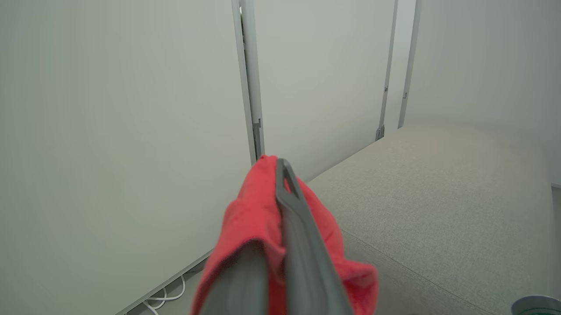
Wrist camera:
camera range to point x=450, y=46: 111 centimeters.
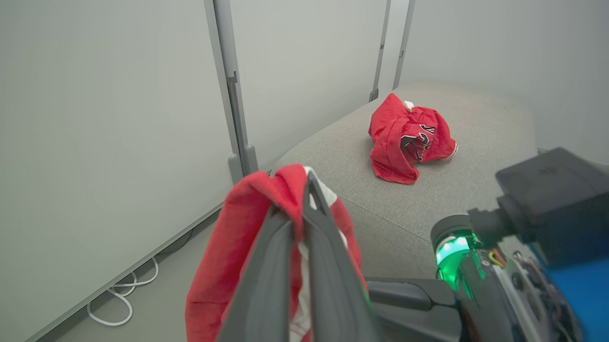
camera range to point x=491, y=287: 13 centimeters.
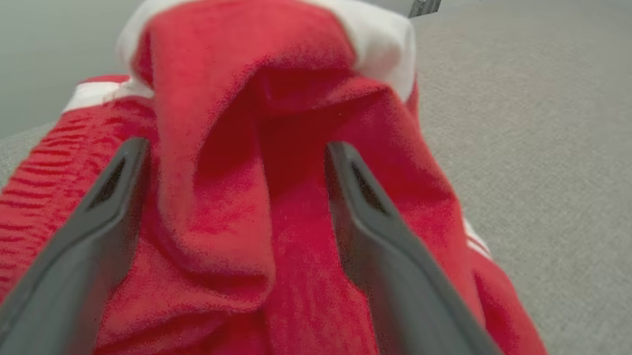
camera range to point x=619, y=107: 43 centimeters.
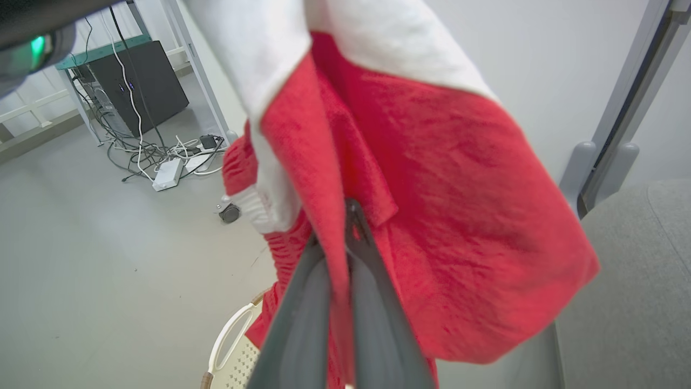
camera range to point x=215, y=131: 154 centimeters.
